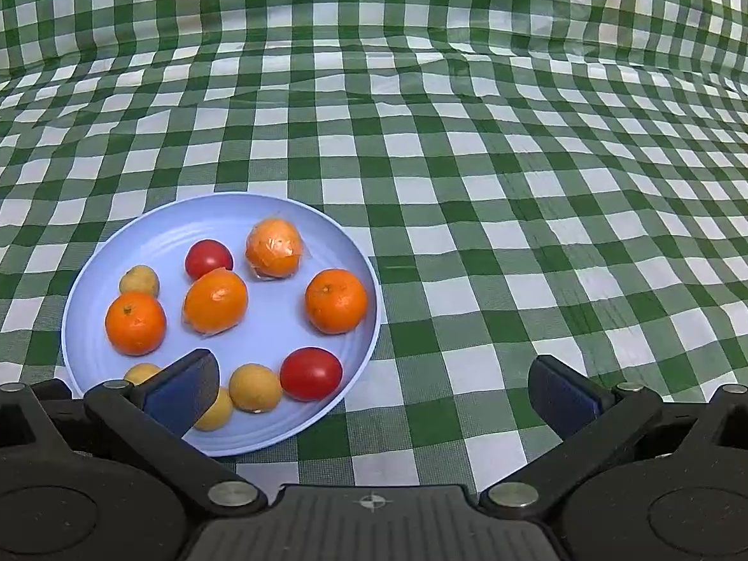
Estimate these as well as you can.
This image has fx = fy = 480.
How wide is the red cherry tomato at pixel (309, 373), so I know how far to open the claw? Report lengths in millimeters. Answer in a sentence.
The span of the red cherry tomato at pixel (309, 373) from edge to edge is 33 millimeters.
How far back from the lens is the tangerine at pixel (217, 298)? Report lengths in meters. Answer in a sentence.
The distance between the lens and the tangerine at pixel (217, 298) is 0.263 meters.
